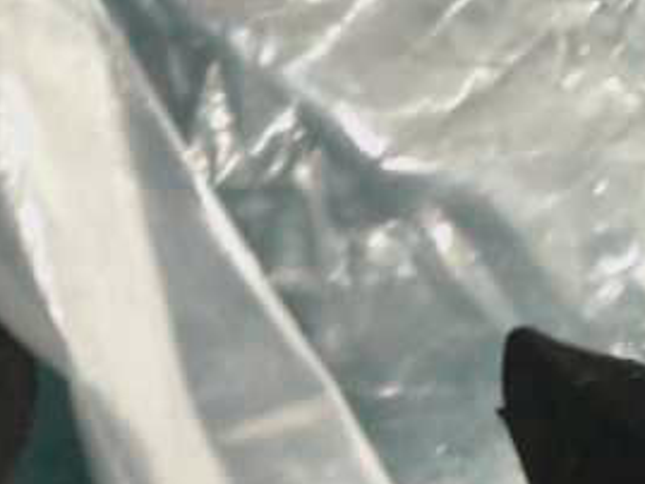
true distance the spot at pixel x=236, y=5 to the spot at pixel x=521, y=374	4.7 cm
the spot at pixel x=135, y=75 range from camera	15.1 cm
camera-to-spot at pixel x=521, y=374 distance	15.3 cm
range to the spot at pixel x=559, y=331	17.9 cm
sensor-to-spot at pixel x=200, y=137 distance	15.4 cm
estimated depth of the spot at pixel x=591, y=37	18.4 cm
est. distance the spot at pixel x=591, y=37 to the spot at pixel x=200, y=137	5.5 cm
